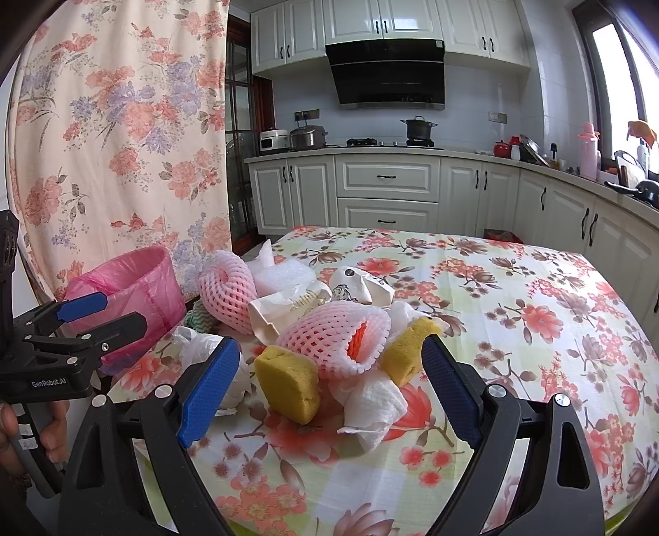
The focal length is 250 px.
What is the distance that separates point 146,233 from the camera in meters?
0.509

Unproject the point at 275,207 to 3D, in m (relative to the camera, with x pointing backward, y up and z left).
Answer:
(-2.035, 0.540, 0.459)

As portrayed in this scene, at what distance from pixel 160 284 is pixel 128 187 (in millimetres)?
326

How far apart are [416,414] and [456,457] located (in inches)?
2.27

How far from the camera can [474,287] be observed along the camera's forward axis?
0.357m

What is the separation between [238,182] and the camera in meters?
2.170

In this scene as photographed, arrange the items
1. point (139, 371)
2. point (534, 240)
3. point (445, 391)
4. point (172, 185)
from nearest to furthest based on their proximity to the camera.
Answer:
point (445, 391) < point (139, 371) < point (172, 185) < point (534, 240)

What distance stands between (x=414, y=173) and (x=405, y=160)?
0.350 ft

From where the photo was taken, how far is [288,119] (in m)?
2.156

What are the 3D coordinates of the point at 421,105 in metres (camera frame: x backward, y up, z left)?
(-1.712, 1.406, -0.760)

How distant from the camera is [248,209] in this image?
7.660 ft

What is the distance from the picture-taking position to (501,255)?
44.9cm

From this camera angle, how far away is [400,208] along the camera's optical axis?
1.705 metres

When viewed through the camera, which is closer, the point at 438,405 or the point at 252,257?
the point at 438,405

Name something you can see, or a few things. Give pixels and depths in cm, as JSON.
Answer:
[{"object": "yellow sponge block", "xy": [288, 384], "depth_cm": 17.5}, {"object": "floral-clothed table", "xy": [515, 313], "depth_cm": 29.1}]

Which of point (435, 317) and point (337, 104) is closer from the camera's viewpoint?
point (435, 317)

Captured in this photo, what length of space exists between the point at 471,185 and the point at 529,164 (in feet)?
1.507

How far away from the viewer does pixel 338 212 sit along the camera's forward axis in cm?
187.6
